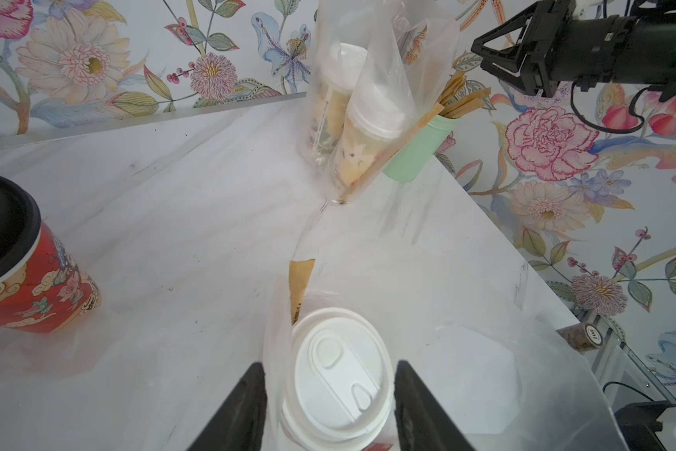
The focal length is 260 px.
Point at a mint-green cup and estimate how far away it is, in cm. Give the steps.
Pixel: (406, 163)
Edges: (394, 179), (443, 117)
Span in pixels = sqrt((443 - 394)^2 + (179 - 117)^2) = 79 px
True span: about 14.7 cm
Depth = focal length * true span / span in pixels = 260 * 14.7 / 79 = 48.4 cm
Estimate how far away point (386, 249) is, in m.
0.469
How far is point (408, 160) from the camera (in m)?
0.514
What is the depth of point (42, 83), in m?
0.371
